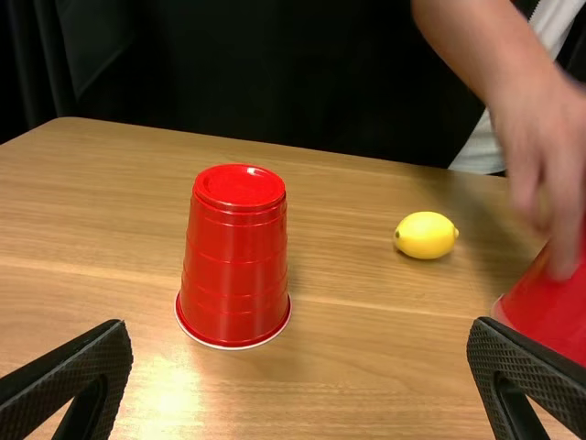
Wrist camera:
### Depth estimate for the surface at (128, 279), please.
30.7 centimeters

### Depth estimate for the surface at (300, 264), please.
35.5 centimeters

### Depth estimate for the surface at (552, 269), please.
25.5 centimeters

